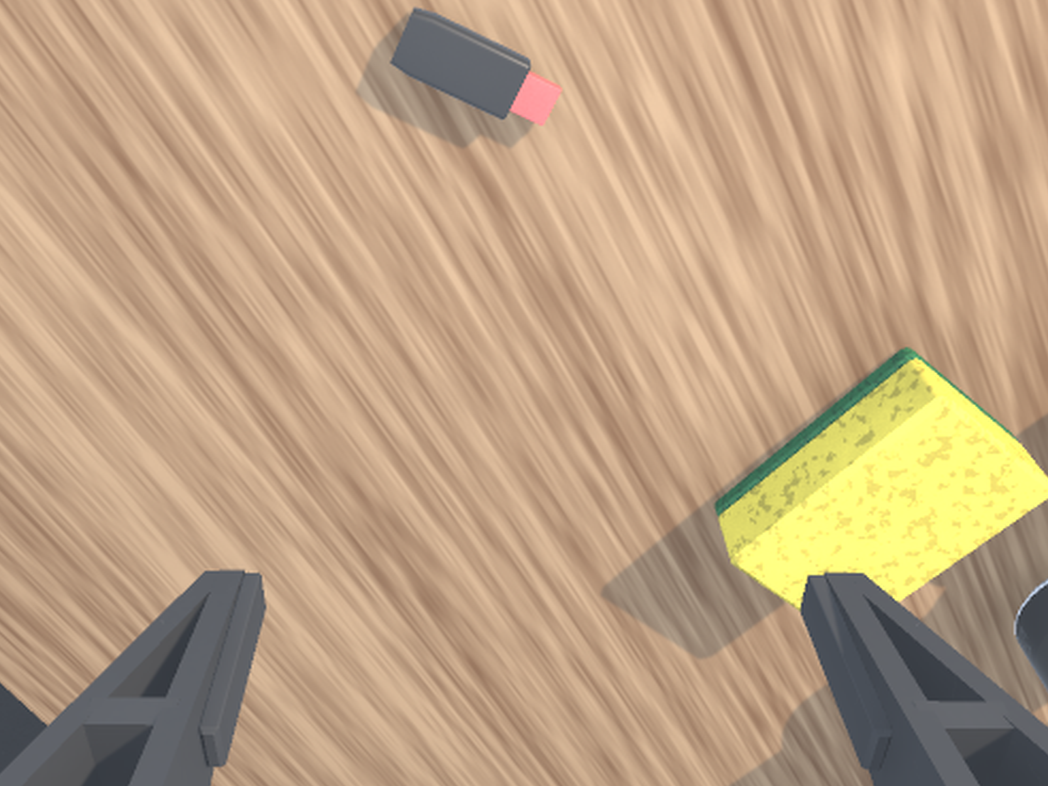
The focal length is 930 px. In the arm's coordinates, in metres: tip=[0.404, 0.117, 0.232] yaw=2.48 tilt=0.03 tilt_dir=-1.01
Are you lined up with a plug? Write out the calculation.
Plug: pixel (471, 69)
Spot straight below the gripper: (514, 99)
Gap right in the picture ≈ -0.011 m
Gap up in the picture ≈ 0.009 m
Picture right, in the arm's axes = (cos(yaw), sin(yaw)) = (cos(2.48), sin(2.48)) = (-0.789, 0.614)
Picture up, in the arm's axes = (-sin(yaw), cos(yaw)) = (-0.614, -0.789)
Move = gap right × picture right + gap up × picture up = -0.011 × (-0.789, 0.614) + 0.009 × (-0.614, -0.789) = (0.003, -0.014) m
New position = tip + move = (0.404, 0.117) + (0.003, -0.014) = (0.407, 0.103) m
Distance to move = √(0.003² + (-0.014)²) = 0.014 m
Lined up (within 0.02 m)? 0.014 < 0.02, so yes
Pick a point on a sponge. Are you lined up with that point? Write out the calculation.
Sponge: pixel (880, 486)
Spot straight below the gripper: (514, 99)
Gap right in the picture ≈ 0.114 m
Gap up in the picture ≈ -0.111 m
Picture right, in the arm's axes = (cos(yaw), sin(yaw)) = (cos(2.48), sin(2.48)) = (-0.789, 0.614)
Picture up, in the arm's axes = (-sin(yaw), cos(yaw)) = (-0.614, -0.789)
Move = gap right × picture right + gap up × picture up = 0.114 × (-0.789, 0.614) + (-0.111) × (-0.614, -0.789) = (-0.022, 0.158) m
New position = tip + move = (0.404, 0.117) + (-0.022, 0.158) = (0.382, 0.275) m
Distance to move = √((-0.022)² + 0.158²) = 0.160 m
Lined up (within 0.02 m)? 0.160 ≥ 0.02, so no
